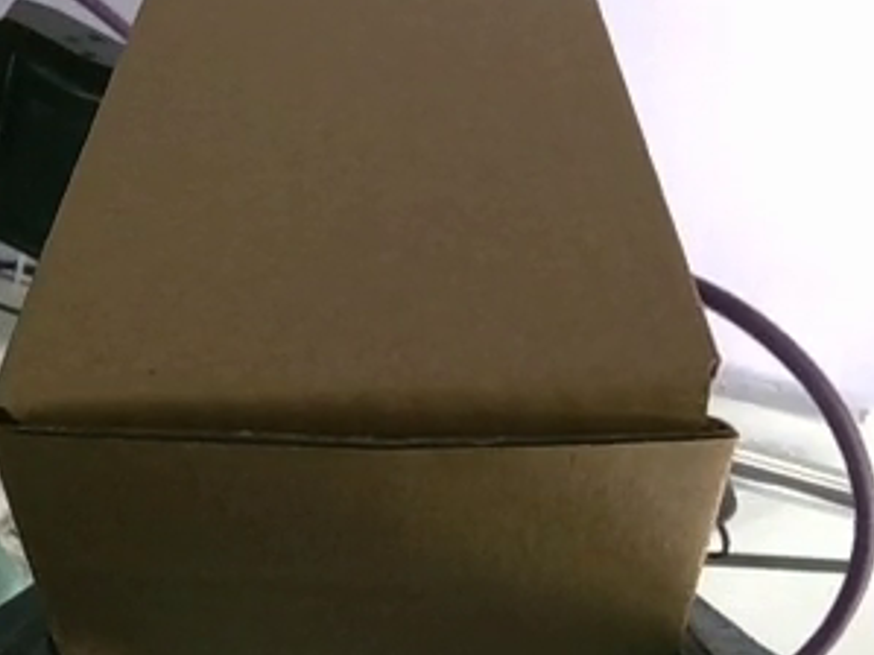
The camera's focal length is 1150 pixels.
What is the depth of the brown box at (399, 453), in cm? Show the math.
Real span ≈ 5.7 cm
Opposite edges: (2, 465), (730, 444)
Apparent span = √((730 - 2)² + (465 - 444)²) = 728 px
Distance from the camera = focal length × real span / apparent span = 1150 × 5.7 / 728 = 9.0 cm
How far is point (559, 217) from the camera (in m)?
0.105
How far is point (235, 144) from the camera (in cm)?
11.4
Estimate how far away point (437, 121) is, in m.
0.117
